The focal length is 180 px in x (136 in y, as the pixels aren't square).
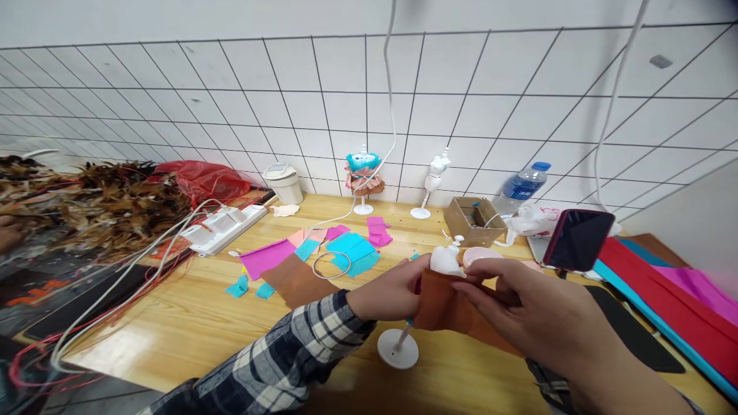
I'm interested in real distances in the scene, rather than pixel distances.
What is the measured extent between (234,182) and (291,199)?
22.7 cm

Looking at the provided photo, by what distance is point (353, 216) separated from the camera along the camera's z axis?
1.880ft

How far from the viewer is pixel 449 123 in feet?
1.338

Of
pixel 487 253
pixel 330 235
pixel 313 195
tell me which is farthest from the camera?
pixel 313 195

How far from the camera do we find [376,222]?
0.551 metres

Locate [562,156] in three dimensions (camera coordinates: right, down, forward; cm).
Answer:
(44.0, -15.5, 41.0)

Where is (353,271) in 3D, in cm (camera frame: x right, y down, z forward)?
(-3.4, 18.9, 40.7)

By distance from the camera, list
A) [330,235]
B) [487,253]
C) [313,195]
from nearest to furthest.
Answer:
[487,253]
[330,235]
[313,195]

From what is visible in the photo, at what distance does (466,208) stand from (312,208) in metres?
0.483

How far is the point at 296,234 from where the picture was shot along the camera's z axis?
0.495 m

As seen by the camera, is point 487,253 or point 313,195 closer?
point 487,253

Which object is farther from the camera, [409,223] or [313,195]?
[313,195]

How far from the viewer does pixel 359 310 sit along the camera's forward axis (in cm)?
18.8

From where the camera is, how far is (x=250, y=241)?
483 millimetres

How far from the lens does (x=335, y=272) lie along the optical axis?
0.406 m

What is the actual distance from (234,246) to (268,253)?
0.104 m

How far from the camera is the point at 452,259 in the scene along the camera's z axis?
0.192m

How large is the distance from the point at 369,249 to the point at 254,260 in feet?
0.885

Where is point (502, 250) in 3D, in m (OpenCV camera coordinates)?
(0.342, 0.147, 0.461)

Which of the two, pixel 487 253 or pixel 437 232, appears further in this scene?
pixel 437 232

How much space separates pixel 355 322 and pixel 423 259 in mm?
116

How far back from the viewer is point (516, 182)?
17.56 inches

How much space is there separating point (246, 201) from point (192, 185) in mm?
142
